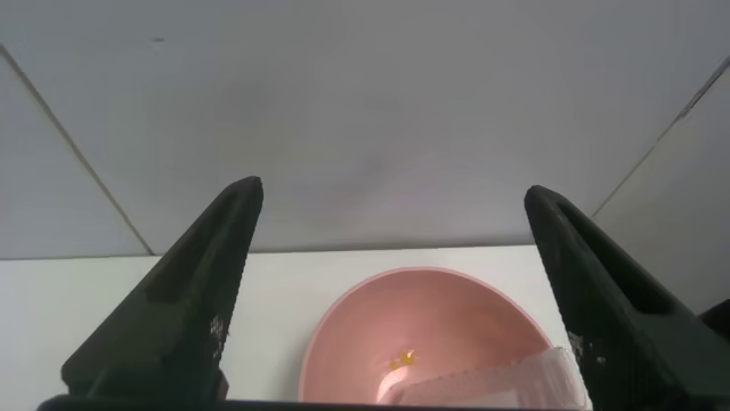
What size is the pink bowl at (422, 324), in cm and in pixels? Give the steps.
Real size ~ 13.1 cm
Edge pixels: (304, 365), (506, 298)
Apparent size = sqrt((506 - 304)**2 + (365 - 298)**2) = 213 px
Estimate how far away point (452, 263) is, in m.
0.336
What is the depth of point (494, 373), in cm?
23.2
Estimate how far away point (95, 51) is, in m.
0.186
